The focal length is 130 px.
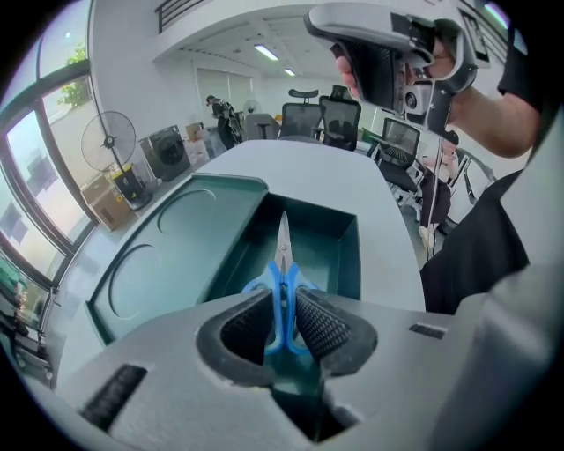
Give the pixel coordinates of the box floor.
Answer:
[339,238]

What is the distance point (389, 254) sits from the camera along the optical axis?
0.195 m

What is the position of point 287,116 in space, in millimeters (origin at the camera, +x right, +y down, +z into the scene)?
(60, -1341, 1389)

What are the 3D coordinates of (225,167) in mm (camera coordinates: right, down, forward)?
(-197, -193, 413)

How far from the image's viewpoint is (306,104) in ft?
4.213

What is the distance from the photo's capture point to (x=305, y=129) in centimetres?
139.4

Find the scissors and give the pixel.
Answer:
(282, 280)

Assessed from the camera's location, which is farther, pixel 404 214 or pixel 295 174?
pixel 404 214

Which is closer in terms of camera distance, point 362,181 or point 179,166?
point 362,181

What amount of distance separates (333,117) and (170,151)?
106.17 inches

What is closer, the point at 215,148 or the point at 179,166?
the point at 179,166

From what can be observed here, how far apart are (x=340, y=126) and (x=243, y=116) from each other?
16.107 feet

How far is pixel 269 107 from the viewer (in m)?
4.628

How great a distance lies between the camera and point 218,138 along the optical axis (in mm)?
3156

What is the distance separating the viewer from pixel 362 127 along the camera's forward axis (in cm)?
387.4

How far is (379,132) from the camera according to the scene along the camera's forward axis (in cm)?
354.3

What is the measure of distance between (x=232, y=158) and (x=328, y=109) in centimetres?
133.2

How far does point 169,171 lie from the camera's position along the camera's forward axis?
1950mm

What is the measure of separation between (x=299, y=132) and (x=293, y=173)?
144.5cm
